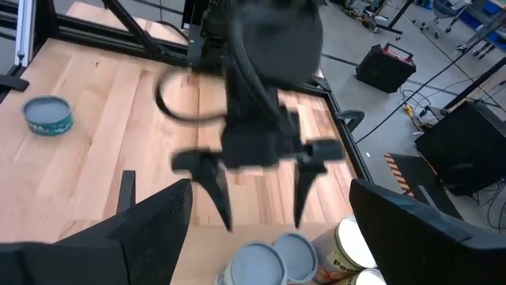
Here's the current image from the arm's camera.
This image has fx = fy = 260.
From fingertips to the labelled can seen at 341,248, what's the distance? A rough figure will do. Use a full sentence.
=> Right now, the labelled can seen at 341,248 is 0.26m from the gripper tips.
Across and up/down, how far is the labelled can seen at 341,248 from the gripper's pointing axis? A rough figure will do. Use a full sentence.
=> In the gripper's own frame, pointing the fingers straight at the labelled can seen at 341,248 calls for a shift of 0.10m to the right and 0.18m down.
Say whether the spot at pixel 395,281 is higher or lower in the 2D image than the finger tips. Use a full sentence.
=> The spot at pixel 395,281 is lower in the 2D image.
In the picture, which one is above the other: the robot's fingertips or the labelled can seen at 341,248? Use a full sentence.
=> In the picture, the robot's fingertips are above the labelled can seen at 341,248.
